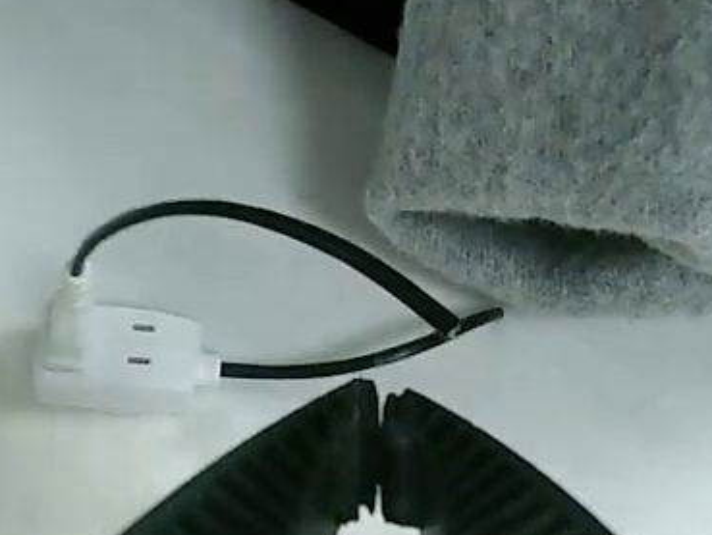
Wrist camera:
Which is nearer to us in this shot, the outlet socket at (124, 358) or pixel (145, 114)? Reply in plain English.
Looking at the outlet socket at (124, 358) and pixel (145, 114), the camera sits closer to the outlet socket at (124, 358).

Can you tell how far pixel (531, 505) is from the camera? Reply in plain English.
In camera coordinates, pixel (531, 505) has a depth of 10.4 cm.

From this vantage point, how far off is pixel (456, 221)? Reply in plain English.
From the look of it, pixel (456, 221) is 30.2 cm from the camera.

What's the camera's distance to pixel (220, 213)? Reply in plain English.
Pixel (220, 213) has a depth from the camera of 33.7 cm.

